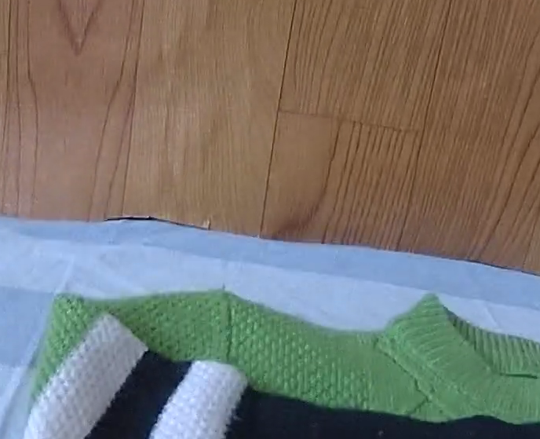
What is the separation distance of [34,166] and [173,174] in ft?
0.31

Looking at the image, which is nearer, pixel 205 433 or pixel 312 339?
pixel 205 433

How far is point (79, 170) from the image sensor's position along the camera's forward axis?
363 mm

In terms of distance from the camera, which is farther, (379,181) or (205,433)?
(379,181)

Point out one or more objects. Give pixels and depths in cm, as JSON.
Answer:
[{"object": "wood-grain board", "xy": [294, 18], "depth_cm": 33.3}]

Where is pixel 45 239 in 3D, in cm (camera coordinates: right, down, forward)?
(-13.2, 0.7, 32.9)

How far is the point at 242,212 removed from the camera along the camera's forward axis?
36.9 cm

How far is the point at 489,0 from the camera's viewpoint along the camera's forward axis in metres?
0.32

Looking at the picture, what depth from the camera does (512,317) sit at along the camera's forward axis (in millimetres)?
308

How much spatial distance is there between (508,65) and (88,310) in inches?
10.99

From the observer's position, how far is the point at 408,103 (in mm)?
347

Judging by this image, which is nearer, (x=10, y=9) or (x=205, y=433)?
(x=205, y=433)

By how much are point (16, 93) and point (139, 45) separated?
8.7cm

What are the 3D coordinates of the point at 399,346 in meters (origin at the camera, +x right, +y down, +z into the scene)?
(0.053, 0.052, 0.236)

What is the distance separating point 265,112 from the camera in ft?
1.16

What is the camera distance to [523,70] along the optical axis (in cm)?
33.4

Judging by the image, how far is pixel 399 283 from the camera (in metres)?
0.33

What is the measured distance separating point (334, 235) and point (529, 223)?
131 mm
